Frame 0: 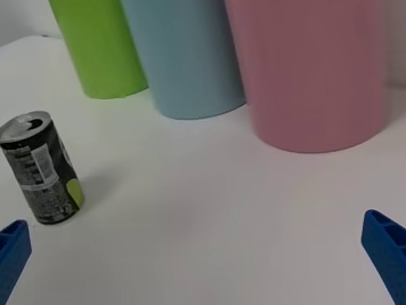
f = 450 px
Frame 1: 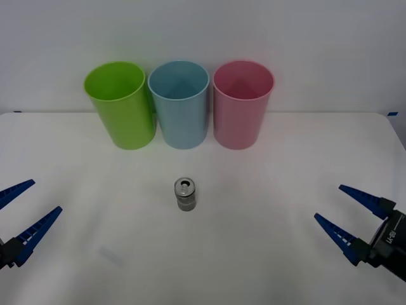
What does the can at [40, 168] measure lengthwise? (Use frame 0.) ~0.113m
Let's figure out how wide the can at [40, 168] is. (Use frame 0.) ~0.052m
